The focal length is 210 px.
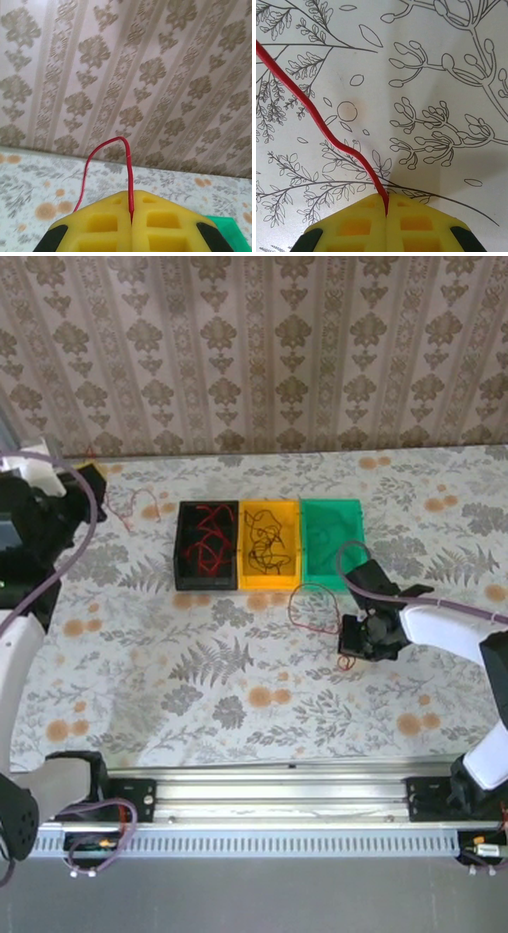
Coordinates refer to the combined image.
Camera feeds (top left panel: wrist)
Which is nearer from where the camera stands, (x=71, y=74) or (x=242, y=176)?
(x=71, y=74)

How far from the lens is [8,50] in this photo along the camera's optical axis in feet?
1.322

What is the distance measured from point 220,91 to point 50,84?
0.434 metres

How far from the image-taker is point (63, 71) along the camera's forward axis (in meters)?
0.447

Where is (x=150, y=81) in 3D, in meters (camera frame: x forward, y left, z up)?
(0.497, -0.059, 0.108)

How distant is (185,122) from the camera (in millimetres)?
595

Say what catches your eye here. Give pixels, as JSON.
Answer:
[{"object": "arching red cable", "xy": [128, 163]}]

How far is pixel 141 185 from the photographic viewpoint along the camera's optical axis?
590 mm

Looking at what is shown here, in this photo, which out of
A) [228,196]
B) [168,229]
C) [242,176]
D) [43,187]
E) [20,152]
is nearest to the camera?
[168,229]

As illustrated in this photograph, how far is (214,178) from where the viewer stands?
750 mm

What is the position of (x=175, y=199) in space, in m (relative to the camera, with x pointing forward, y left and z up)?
(0.595, -0.144, -0.214)

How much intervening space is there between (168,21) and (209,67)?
159 mm

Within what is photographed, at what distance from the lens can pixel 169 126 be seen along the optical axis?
59.4cm

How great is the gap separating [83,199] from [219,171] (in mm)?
546

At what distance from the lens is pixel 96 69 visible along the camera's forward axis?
1.498 ft

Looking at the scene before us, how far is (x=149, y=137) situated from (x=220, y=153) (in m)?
0.288

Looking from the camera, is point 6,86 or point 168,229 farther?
point 6,86

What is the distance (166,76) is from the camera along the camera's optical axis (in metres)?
0.495
